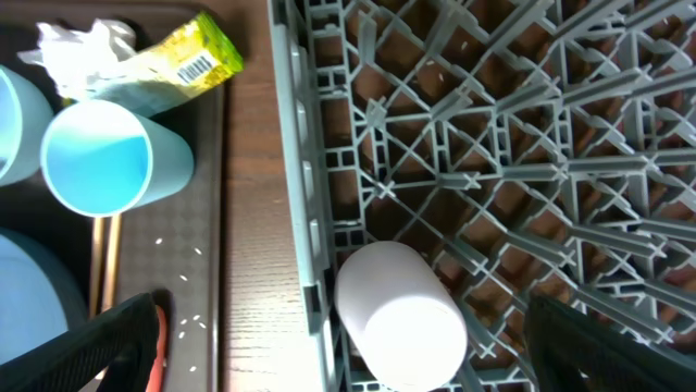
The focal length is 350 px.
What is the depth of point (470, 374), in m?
0.267
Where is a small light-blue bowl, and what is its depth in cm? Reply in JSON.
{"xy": [25, 108], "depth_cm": 28.2}
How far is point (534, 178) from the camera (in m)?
0.275
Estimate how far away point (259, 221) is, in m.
0.315
